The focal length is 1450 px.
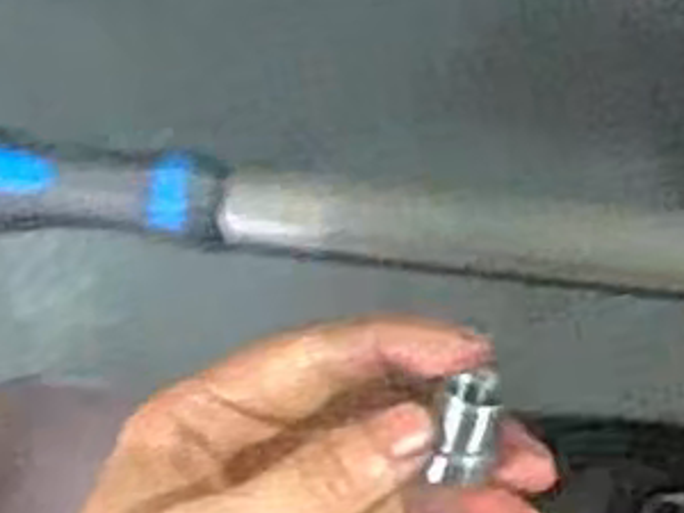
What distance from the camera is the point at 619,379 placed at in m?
0.619

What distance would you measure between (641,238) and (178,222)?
13.2 cm

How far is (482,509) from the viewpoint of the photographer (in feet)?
1.097

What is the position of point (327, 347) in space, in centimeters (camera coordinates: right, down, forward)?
(-0.3, 2.1, 33.3)

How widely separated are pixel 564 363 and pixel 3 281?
0.883 feet

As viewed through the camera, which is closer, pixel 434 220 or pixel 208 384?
pixel 208 384

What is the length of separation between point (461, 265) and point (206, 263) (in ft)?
0.264

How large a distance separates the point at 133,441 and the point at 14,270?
0.376 ft

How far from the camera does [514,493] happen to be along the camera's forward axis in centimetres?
33.3

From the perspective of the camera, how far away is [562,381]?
615 millimetres

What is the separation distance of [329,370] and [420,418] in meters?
0.024

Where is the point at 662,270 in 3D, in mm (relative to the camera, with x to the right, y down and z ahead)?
(91, 4, 408)

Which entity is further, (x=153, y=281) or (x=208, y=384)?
(x=153, y=281)

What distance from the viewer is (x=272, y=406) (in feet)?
1.091

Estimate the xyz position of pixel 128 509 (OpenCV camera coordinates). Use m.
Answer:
(-0.046, 0.055, 0.321)

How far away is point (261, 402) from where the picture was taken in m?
0.332

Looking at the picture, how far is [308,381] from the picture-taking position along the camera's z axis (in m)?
0.333

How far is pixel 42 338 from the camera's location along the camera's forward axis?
0.431m

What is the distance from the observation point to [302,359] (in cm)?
33.2

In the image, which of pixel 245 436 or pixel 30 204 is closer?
pixel 245 436

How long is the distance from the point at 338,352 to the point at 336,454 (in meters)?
0.028
